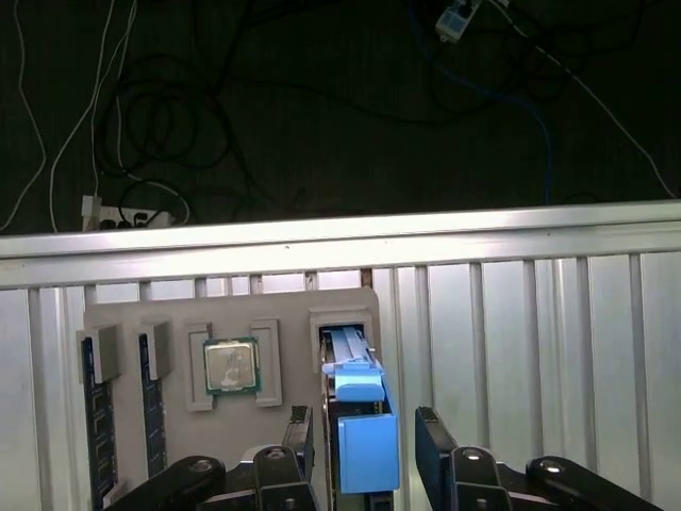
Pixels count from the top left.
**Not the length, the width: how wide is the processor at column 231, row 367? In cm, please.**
The processor at column 231, row 367 is roughly 3.6 cm across.

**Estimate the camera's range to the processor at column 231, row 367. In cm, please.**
From where the picture was taken, the processor at column 231, row 367 is about 28.4 cm away.

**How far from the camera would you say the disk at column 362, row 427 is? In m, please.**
The disk at column 362, row 427 sits 0.146 m from the camera.

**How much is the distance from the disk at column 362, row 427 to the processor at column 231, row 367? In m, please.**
From the disk at column 362, row 427 to the processor at column 231, row 367 it is 0.161 m.

